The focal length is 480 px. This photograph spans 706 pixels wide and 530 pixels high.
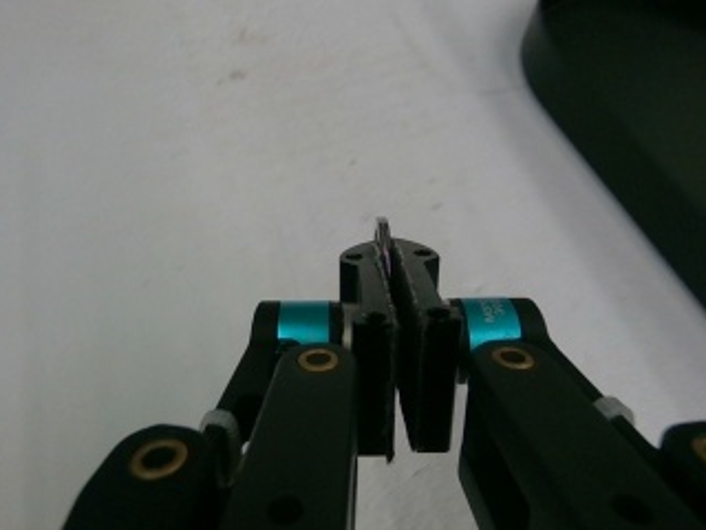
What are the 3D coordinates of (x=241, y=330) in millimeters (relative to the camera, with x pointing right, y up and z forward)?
(-43, -25, 183)

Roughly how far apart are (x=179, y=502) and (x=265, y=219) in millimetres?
167

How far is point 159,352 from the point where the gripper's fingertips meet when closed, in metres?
0.104

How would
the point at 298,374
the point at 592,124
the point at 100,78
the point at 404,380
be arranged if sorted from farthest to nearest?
1. the point at 100,78
2. the point at 592,124
3. the point at 404,380
4. the point at 298,374

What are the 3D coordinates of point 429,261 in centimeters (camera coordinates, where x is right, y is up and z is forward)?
(1.6, 0.1, 10.1)

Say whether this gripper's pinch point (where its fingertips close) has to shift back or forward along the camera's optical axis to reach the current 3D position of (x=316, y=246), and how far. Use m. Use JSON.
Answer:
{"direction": "forward", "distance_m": 0.091}

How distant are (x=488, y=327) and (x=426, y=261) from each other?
2.2 centimetres

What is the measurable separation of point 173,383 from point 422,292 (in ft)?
0.397

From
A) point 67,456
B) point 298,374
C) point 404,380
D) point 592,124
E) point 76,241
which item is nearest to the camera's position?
point 298,374

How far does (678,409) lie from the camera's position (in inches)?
7.07

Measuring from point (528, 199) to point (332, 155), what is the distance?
0.093 meters

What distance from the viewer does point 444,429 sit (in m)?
0.085

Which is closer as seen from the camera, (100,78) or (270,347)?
(270,347)

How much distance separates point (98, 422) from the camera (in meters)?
0.164

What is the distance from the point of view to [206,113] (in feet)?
0.777

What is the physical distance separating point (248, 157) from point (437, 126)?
9.5 centimetres

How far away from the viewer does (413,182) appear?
0.733 ft

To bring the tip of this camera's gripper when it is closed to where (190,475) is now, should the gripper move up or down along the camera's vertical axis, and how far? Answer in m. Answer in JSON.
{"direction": "down", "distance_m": 0.017}

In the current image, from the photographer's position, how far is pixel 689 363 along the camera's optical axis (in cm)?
18.9

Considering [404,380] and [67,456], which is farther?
[67,456]

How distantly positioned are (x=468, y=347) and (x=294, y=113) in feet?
0.618

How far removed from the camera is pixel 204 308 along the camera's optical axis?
18.7 centimetres

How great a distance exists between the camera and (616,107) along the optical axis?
25.5cm

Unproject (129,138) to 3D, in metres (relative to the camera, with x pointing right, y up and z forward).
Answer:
(-0.108, 0.061, 0.227)

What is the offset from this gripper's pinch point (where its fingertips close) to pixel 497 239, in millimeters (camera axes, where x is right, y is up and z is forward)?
(58, 17, 98)

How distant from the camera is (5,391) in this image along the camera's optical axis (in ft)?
0.547

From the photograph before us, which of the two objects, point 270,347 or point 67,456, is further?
point 67,456
